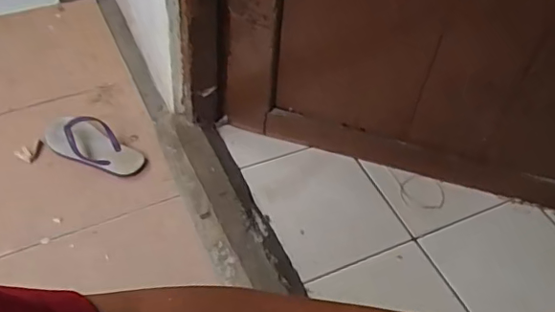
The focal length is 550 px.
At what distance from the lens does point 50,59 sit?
1.566 m

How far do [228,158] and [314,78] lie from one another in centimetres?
26.0

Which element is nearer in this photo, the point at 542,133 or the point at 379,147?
the point at 542,133

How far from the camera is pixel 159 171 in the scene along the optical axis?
1228mm

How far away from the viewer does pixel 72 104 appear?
1.381m

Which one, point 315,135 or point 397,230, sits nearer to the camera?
point 397,230

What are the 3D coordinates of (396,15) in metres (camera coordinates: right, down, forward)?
(0.241, -0.283, 1.103)

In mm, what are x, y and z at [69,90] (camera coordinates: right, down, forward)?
(-533, -168, 1398)

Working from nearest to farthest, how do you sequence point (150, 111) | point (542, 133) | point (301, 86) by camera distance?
point (542, 133) → point (301, 86) → point (150, 111)

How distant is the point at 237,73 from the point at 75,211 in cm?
45.9

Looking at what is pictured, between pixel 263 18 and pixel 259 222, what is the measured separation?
0.411 metres

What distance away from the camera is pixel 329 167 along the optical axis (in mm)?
1224

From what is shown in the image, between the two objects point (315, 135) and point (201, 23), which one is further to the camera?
point (315, 135)

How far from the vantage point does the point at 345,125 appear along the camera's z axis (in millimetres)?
1200

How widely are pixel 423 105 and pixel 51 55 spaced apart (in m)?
1.072

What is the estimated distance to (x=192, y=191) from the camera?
118.2 cm

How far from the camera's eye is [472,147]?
1.152 m

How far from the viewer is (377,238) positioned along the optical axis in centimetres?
112.2

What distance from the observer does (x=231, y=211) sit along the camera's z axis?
1.126 metres

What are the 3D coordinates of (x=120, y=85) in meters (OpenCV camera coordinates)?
(-0.412, -0.184, 1.429)

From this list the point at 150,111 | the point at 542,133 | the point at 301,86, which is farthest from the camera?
the point at 150,111

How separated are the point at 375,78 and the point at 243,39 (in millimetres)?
294

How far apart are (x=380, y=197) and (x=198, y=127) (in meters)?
0.446
